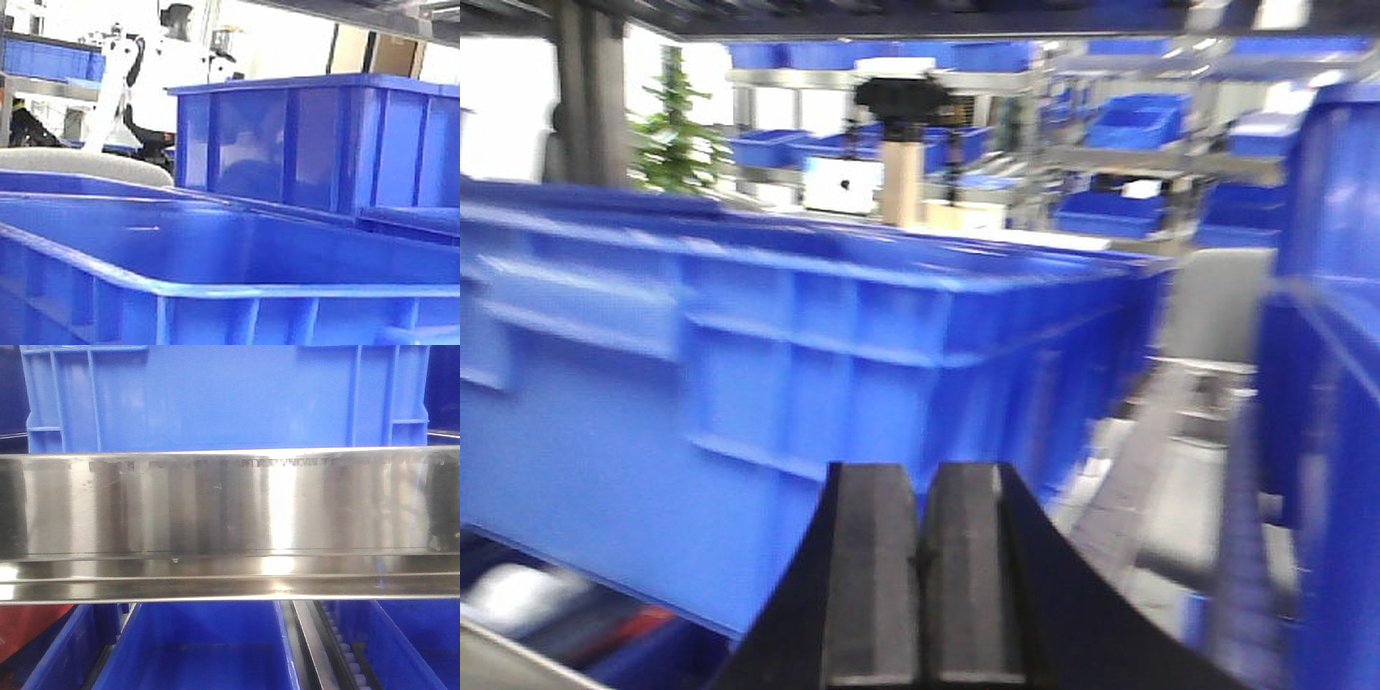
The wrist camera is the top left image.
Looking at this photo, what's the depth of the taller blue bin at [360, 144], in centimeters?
83.7 centimeters.
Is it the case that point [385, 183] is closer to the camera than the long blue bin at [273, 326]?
No.
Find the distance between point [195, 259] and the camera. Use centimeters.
71.9 centimeters.
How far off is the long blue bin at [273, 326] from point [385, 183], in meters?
0.591 meters.
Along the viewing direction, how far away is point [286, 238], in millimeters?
698 millimeters.
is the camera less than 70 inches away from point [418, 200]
Yes.
